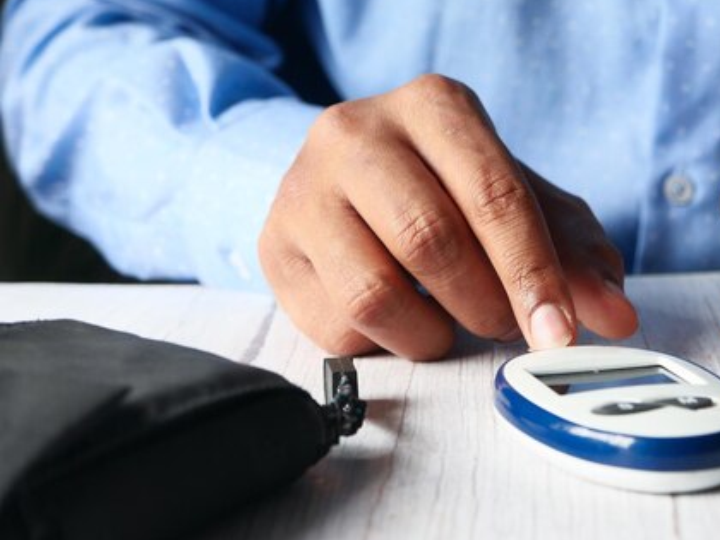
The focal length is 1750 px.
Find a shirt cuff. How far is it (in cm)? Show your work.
Pixel: (240, 187)
Opposite edges: (204, 283), (273, 98)
Span in pixels = sqrt((273 - 204)^2 + (283 - 98)^2) = 197 px
Actual span ≈ 8.4 cm
Distance = focal length * actual span / span in pixels = 1750 * 8.4 / 197 = 74.6 cm
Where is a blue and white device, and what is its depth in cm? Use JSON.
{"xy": [626, 415], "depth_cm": 48.6}
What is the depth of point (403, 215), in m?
0.57
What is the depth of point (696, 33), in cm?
80.4
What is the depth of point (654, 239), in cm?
82.1
